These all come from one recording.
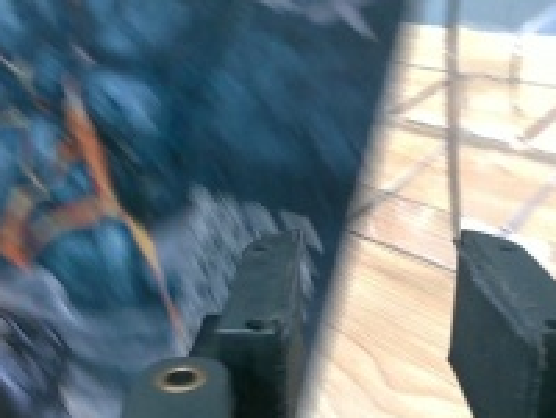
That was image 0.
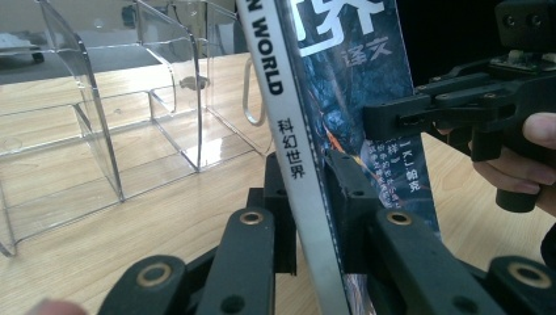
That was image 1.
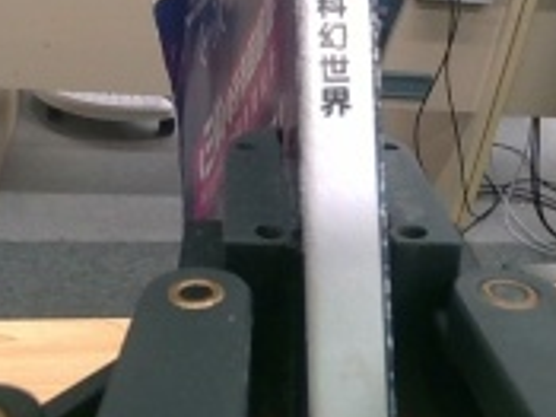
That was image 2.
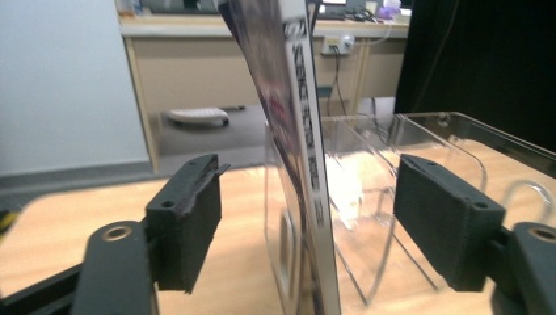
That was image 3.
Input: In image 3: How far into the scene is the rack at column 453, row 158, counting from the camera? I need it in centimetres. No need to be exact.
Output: 34
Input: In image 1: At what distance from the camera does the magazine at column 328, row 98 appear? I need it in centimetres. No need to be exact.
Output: 17
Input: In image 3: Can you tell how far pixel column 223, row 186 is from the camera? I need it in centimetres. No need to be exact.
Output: 43
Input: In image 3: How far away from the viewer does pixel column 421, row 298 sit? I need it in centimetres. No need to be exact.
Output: 28
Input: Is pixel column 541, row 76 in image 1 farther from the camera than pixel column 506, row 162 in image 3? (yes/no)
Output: no
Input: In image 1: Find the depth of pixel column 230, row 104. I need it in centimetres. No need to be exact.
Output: 44
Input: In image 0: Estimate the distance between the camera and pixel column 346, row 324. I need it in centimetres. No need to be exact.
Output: 28
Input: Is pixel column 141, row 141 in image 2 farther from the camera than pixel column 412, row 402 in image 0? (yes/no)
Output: yes
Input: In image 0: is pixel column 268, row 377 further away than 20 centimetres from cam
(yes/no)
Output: no
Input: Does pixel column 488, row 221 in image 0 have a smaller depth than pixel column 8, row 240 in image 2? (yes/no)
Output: yes
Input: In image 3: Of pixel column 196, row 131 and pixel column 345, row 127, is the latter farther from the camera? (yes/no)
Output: no
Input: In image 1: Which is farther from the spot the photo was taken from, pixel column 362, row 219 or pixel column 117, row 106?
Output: pixel column 117, row 106
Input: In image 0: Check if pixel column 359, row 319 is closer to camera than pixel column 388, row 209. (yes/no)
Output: yes
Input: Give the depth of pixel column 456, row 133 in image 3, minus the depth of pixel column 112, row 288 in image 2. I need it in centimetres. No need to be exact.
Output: -106
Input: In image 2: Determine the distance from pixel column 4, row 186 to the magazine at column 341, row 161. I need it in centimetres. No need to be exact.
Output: 172
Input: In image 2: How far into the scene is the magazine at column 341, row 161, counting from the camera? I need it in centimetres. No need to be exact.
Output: 7
